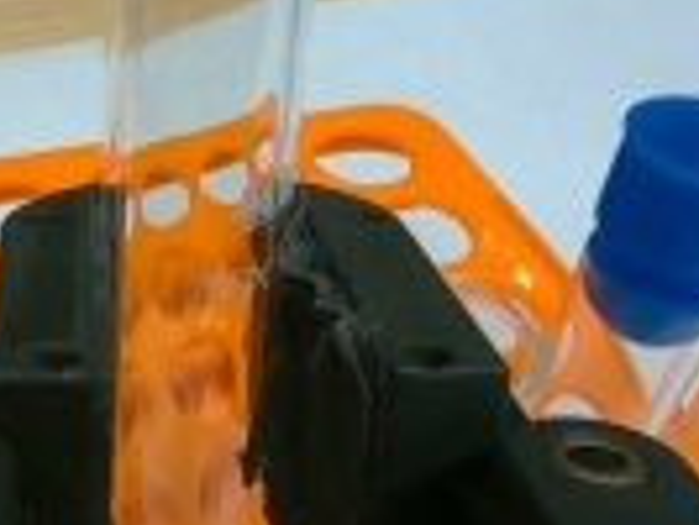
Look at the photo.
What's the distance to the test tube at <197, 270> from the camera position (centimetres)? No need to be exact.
8

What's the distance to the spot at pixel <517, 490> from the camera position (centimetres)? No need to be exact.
7

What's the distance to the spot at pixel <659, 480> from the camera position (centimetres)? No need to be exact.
8

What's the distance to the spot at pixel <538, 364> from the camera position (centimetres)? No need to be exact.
19

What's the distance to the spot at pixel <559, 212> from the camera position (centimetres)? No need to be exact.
30

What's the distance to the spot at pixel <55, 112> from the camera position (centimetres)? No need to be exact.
30

